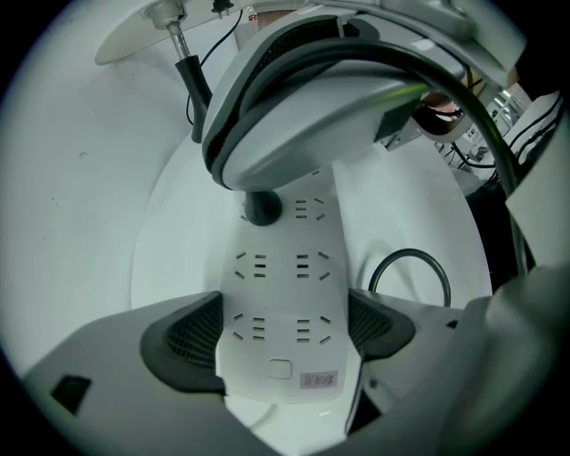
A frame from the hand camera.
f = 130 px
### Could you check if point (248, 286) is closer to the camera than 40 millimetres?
no

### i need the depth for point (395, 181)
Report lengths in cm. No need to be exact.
approximately 14 centimetres

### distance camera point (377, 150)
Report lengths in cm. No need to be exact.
approximately 16 centimetres

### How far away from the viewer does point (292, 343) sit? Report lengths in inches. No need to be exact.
approximately 3 inches

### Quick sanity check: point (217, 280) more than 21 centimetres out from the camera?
no

